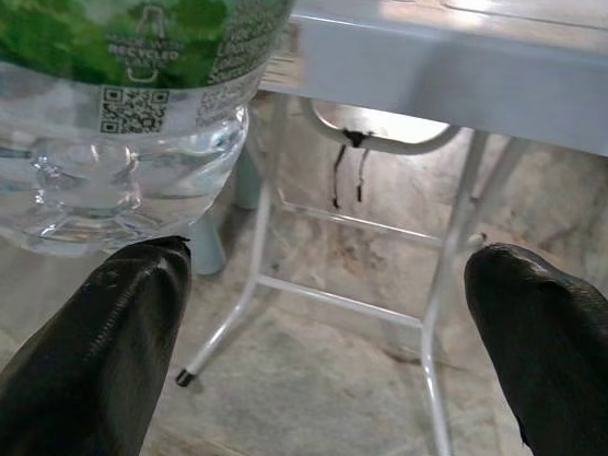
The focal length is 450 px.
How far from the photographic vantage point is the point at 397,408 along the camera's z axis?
2.734ft

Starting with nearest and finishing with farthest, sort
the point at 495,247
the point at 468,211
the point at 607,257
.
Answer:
the point at 495,247 → the point at 468,211 → the point at 607,257

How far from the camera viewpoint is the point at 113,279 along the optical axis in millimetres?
72

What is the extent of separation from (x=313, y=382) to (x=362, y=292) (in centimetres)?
23.8

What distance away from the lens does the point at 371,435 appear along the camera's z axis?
2.627 feet

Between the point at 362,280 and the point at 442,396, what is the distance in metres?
0.301

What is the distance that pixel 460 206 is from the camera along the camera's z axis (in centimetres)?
71.8

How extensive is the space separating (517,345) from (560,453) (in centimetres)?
1.8

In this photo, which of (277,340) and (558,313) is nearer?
(558,313)

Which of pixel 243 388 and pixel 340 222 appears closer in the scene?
pixel 243 388

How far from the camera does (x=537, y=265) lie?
0.273 feet

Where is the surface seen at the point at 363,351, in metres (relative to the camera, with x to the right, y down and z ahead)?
(0.122, 0.253, 0.907)

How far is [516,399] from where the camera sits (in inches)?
3.19

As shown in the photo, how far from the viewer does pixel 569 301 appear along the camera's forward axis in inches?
2.76

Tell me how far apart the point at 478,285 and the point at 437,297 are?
29.62 inches

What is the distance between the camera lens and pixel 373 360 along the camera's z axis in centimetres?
89.5

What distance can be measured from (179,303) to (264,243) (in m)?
0.751

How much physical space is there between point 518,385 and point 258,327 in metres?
0.888

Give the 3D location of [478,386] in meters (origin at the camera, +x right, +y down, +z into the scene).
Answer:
(0.341, 0.310, 0.861)

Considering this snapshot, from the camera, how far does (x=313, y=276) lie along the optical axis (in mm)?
1030

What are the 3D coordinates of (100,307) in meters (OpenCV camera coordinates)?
(-0.030, 0.012, 0.065)

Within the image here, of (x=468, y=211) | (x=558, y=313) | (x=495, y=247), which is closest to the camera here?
(x=558, y=313)

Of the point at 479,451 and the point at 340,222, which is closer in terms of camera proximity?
the point at 479,451
